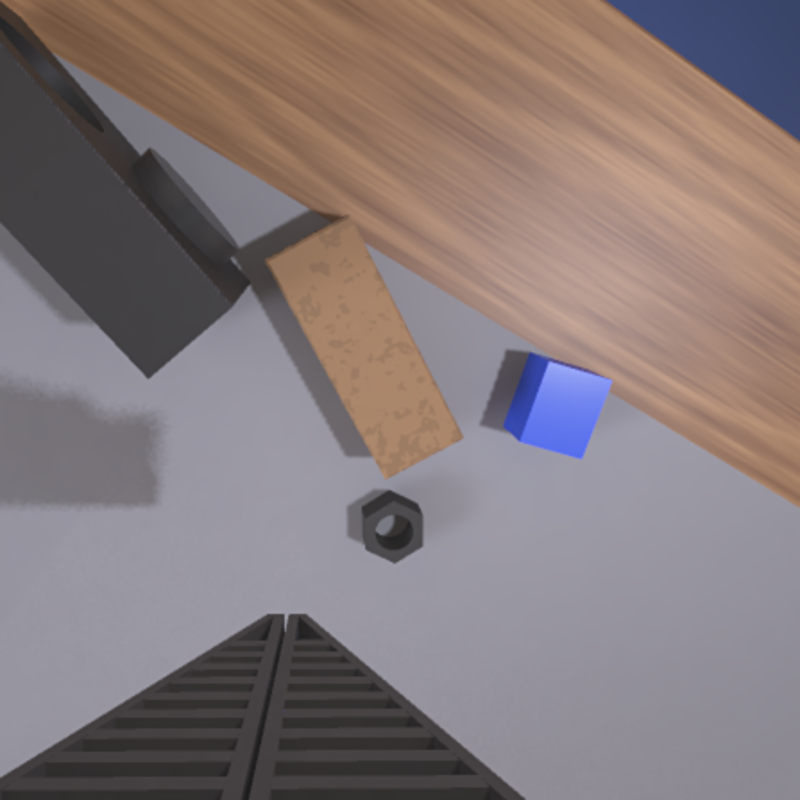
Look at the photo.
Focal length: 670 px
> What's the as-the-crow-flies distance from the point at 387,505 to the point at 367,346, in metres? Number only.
0.056
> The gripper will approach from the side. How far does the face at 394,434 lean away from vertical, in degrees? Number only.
90
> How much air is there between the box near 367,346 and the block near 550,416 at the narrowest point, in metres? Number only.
0.019
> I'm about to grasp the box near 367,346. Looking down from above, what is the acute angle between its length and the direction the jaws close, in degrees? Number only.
62
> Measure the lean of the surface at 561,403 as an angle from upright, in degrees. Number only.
90
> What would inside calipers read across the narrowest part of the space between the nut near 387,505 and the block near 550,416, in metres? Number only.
0.039
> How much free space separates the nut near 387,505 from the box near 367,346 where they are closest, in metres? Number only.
0.012
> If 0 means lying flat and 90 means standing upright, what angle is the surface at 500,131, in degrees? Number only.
0
